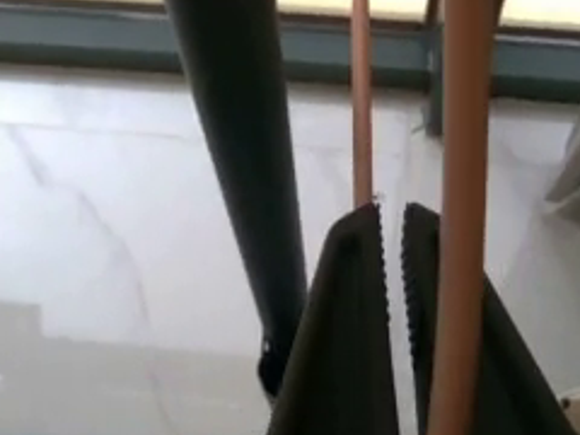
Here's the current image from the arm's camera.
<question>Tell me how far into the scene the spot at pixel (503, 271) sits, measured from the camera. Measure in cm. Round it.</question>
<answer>Approximately 104 centimeters.</answer>
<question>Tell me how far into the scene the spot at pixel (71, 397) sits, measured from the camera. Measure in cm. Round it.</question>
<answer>Approximately 96 centimeters.</answer>
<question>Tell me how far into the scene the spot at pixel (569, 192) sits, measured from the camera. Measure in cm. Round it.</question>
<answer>Approximately 103 centimeters.</answer>
